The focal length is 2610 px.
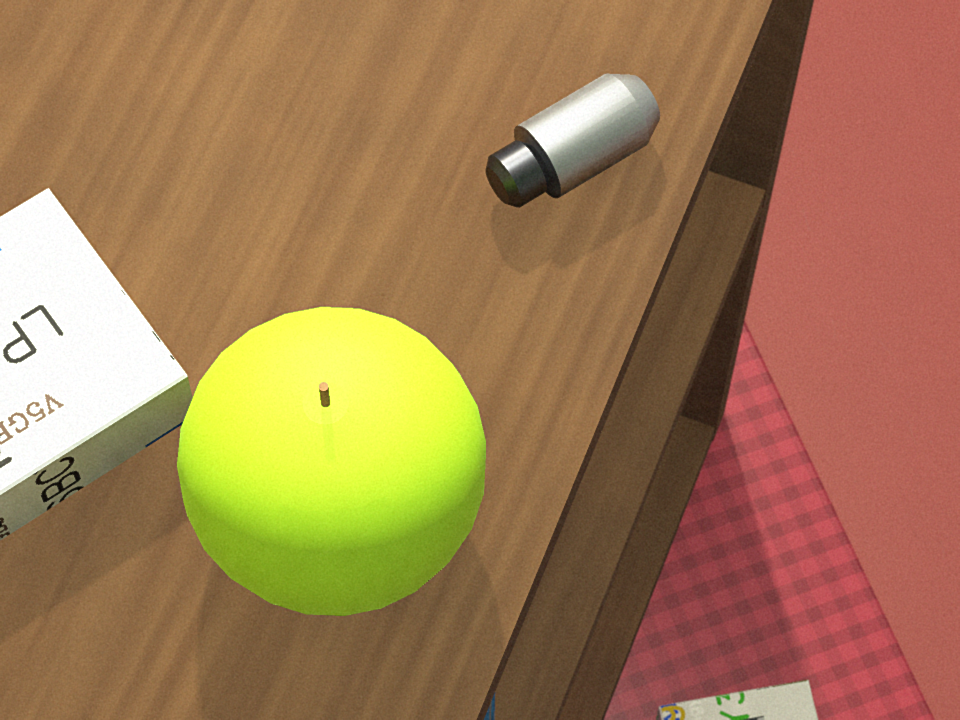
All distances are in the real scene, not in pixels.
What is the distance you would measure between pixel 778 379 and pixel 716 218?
38.80 inches

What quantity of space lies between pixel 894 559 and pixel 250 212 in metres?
1.250

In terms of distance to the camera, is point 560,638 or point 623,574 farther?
point 623,574

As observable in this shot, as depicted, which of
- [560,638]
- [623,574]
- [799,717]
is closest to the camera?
[560,638]

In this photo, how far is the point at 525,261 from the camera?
75.4 centimetres

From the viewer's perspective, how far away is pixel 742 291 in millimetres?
1113

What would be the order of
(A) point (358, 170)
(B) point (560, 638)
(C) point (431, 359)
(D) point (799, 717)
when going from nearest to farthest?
(C) point (431, 359) → (A) point (358, 170) → (B) point (560, 638) → (D) point (799, 717)

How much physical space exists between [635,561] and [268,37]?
488 millimetres

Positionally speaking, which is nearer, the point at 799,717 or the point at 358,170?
the point at 358,170

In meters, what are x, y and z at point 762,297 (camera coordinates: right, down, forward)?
(0.220, -0.049, 2.029)

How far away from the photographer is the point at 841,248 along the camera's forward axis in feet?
6.718

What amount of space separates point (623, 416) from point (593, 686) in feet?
0.775

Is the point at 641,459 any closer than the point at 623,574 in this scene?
Yes

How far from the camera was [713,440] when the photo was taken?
49.52 inches

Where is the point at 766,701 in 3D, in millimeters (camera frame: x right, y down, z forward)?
(123, 147, 1122)

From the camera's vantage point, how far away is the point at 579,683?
1189mm

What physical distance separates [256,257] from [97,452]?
0.080 meters

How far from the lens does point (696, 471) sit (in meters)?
1.234

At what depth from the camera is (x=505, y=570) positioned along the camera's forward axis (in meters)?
0.714

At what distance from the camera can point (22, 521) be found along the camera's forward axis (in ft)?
2.348

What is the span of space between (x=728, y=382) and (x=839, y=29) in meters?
0.976

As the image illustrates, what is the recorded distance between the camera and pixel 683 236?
3.355 ft

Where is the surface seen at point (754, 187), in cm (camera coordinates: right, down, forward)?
(10.8, -6.8, 103.2)
